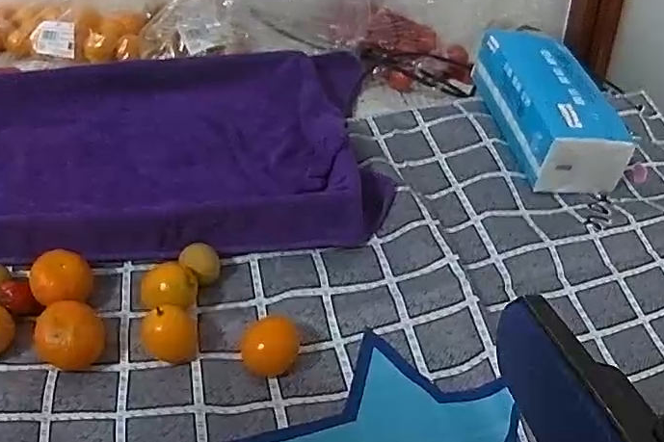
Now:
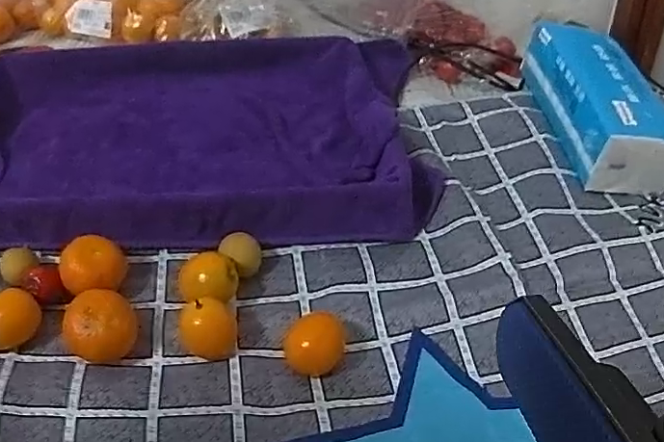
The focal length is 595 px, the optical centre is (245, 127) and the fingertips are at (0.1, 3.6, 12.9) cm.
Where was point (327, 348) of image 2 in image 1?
[282, 349]
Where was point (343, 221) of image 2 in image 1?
[297, 228]
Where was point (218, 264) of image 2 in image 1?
[178, 273]
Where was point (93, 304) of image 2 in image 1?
[63, 315]
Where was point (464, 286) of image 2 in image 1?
[414, 287]
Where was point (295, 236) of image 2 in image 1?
[251, 244]
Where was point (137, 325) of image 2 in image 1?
[104, 333]
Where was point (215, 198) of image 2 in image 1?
[175, 211]
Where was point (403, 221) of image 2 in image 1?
[354, 227]
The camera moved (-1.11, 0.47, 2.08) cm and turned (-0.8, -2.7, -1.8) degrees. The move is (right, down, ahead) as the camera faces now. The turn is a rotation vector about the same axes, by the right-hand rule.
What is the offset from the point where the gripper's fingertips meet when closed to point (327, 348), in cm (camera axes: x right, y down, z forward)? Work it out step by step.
In image 1: (282, 349)
Lens distortion: too large to triangulate
Depth by eye ≈ 28.7 cm
Right of the camera ≈ 4.2 cm
Down from the camera ≈ 11.2 cm
Offset = (right, down, depth) - fingertips = (4.2, 11.2, 28.7) - (0.1, 3.6, 12.9) = (4.1, 7.6, 15.8) cm
Would closing now pinch that exact spot? no
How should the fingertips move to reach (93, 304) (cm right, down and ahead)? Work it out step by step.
In image 1: (63, 315)
Lens distortion: too large to triangulate
Depth by eye ≈ 30.3 cm
Right of the camera ≈ -8.2 cm
Down from the camera ≈ 9.5 cm
Offset = (right, down, depth) - fingertips = (-8.2, 9.5, 30.3) - (0.1, 3.6, 12.9) = (-8.3, 5.9, 17.4) cm
Would closing now pinch that exact spot? no
